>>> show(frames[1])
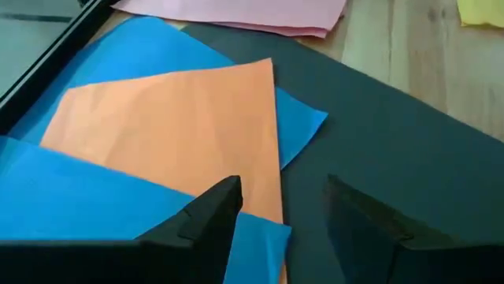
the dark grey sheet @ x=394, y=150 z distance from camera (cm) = 19.2
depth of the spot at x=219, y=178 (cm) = 20.3
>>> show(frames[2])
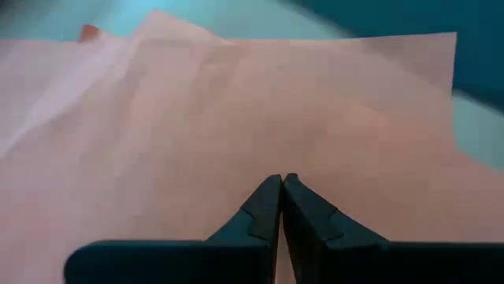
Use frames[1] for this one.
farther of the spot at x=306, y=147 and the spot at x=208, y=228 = spot at x=306, y=147
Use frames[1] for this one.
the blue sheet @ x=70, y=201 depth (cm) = 21.2
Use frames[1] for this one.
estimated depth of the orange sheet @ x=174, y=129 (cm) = 23.5
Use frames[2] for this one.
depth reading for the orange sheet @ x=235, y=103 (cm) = 12.4
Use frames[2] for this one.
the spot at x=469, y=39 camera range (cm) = 11.5
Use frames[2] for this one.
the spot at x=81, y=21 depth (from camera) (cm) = 14.0
